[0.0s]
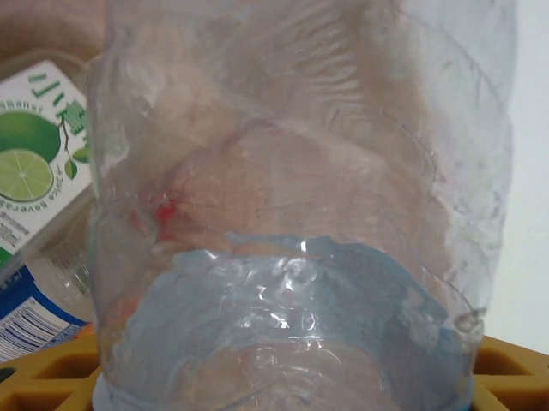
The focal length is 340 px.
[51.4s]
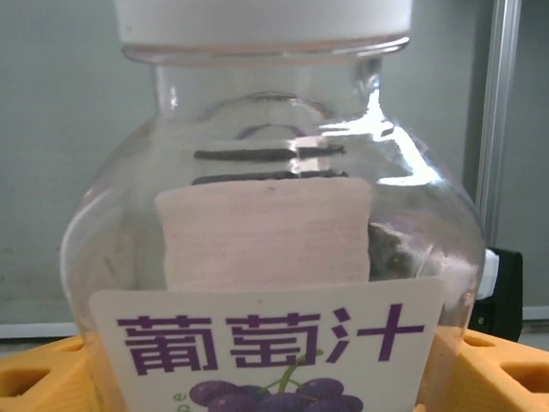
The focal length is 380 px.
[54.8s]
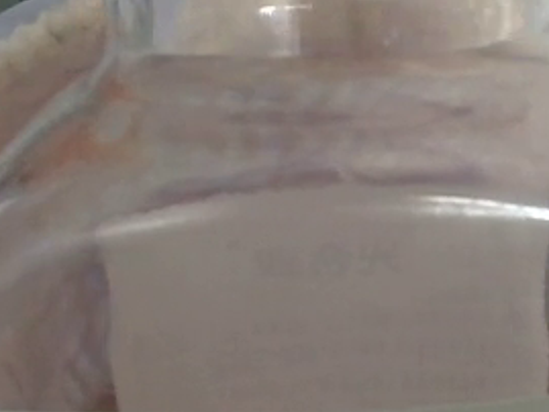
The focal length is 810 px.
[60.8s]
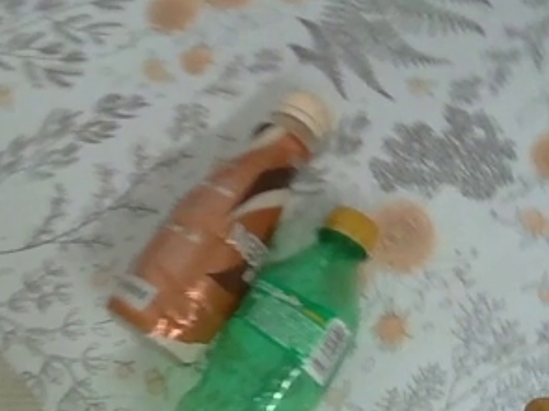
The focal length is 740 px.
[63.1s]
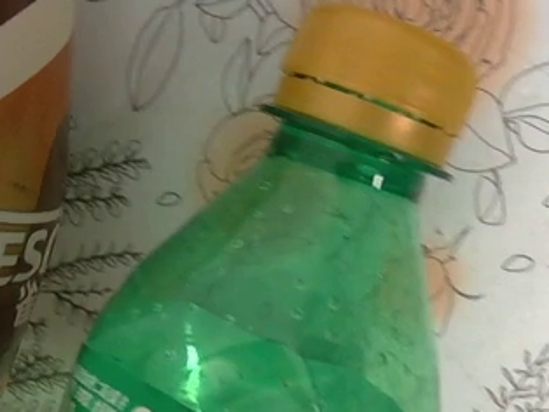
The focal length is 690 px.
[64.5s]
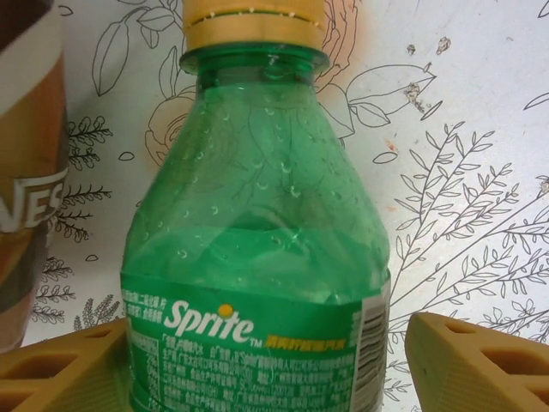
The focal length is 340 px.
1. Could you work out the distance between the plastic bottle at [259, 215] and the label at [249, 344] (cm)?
2 cm
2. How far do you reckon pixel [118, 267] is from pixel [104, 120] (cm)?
5 cm
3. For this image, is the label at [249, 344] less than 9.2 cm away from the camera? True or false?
true
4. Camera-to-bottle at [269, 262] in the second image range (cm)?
6 cm
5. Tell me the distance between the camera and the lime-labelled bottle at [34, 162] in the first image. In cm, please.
15 cm
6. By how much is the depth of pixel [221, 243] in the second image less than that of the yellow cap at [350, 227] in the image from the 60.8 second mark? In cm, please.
35 cm
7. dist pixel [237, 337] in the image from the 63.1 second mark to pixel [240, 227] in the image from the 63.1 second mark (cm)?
2 cm
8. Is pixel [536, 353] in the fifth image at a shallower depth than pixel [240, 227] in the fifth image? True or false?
false
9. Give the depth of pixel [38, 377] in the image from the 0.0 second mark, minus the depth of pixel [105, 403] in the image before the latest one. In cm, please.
-3 cm
